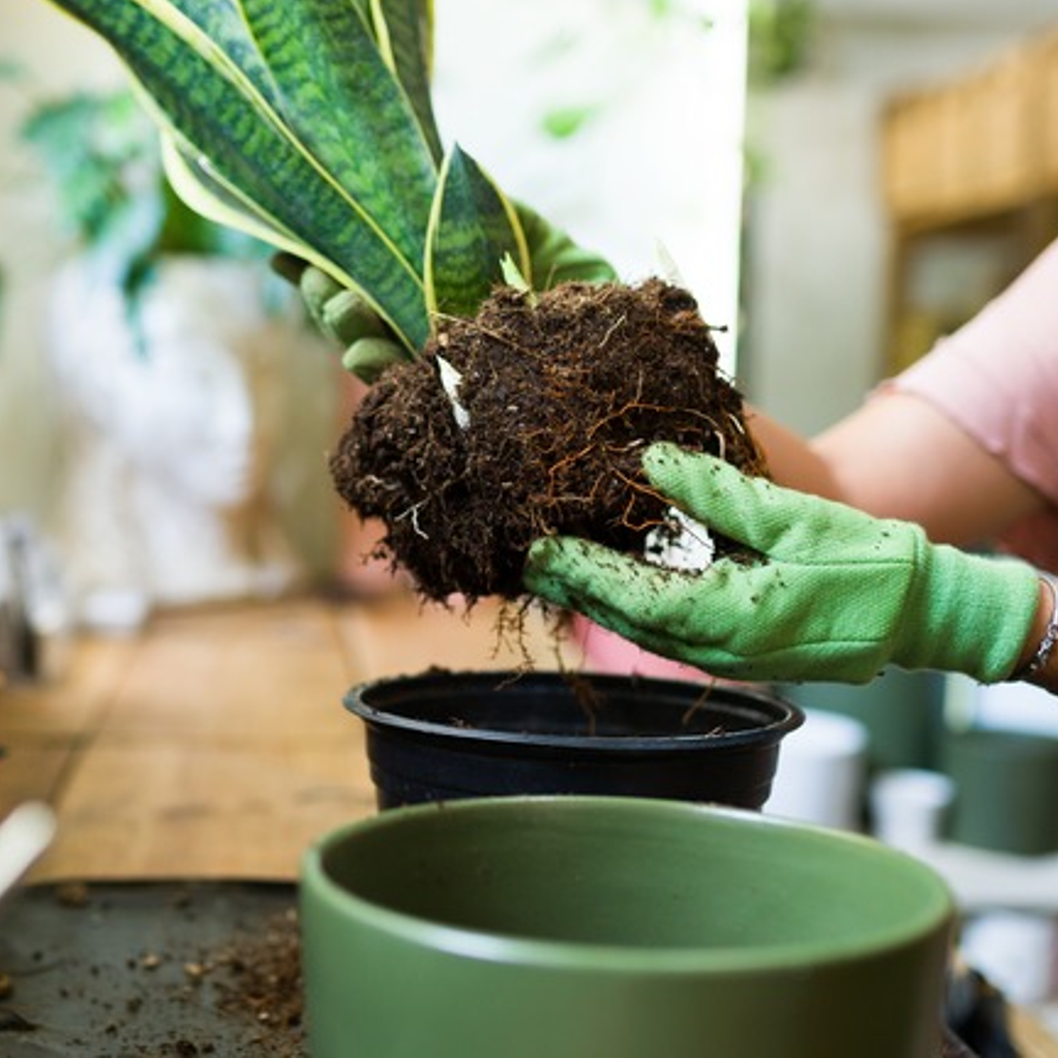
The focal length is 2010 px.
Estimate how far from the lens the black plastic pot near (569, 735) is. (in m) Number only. 0.843
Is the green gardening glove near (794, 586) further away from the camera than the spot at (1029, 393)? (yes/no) no
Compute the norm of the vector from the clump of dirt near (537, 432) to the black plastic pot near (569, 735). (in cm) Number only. 13.2
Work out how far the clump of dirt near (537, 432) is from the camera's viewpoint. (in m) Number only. 0.806
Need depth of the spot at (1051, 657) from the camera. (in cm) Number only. 87.8
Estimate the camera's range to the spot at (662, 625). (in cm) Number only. 81.8
